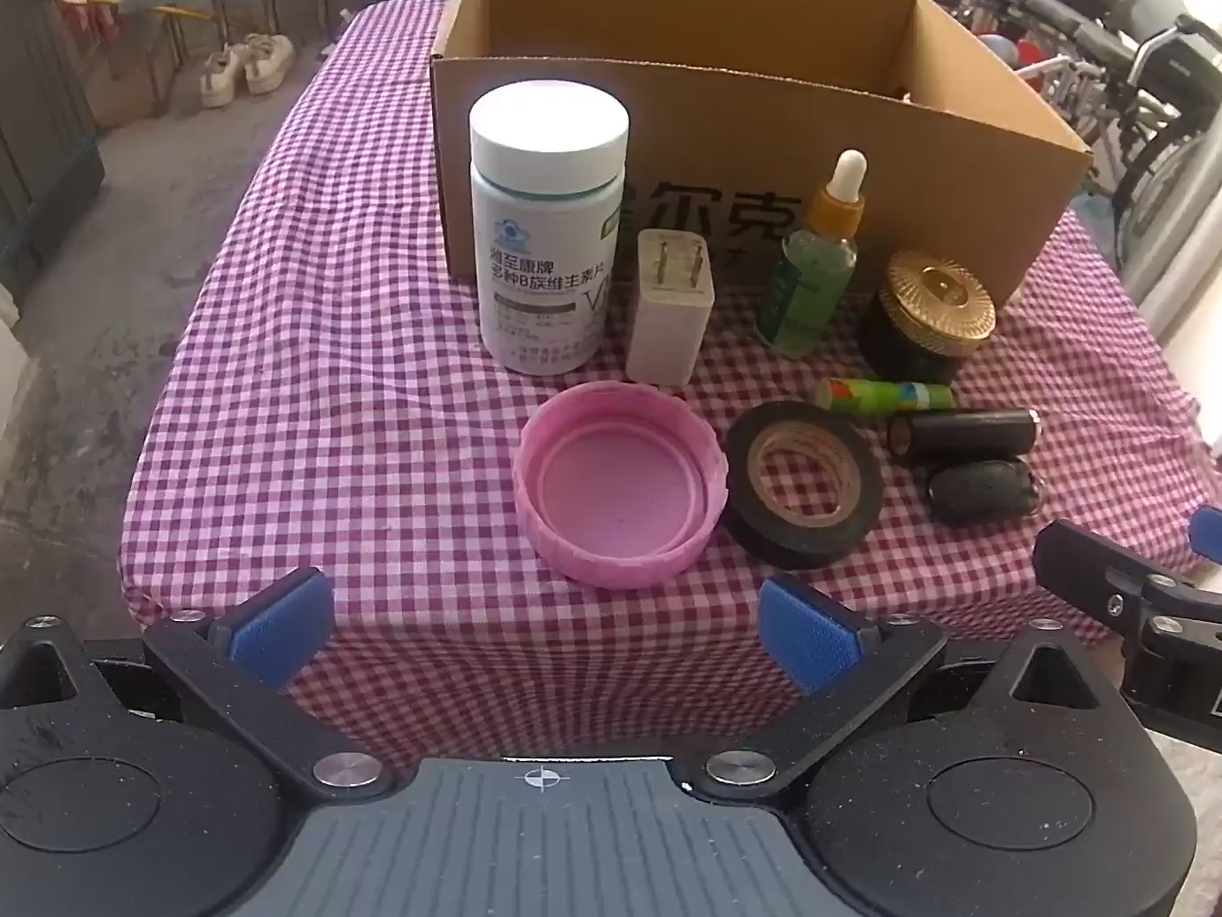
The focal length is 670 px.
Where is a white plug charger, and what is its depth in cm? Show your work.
Location: (672, 307)
Edges: (635, 305), (710, 312)
Apparent size = √((710 − 635)² + (312 − 305)²) = 75 px
Actual size ≈ 2.7 cm
Distance from the camera = focal length × actual size / apparent size = 670 × 2.7 / 75 = 24.1 cm
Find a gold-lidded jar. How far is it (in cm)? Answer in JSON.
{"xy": [933, 321], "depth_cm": 23.6}
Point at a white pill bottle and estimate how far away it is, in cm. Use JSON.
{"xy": [548, 228], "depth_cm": 20.3}
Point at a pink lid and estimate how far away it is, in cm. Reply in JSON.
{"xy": [619, 498], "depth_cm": 22.9}
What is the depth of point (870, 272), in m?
0.287
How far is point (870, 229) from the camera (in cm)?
26.4
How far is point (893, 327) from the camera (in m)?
0.254
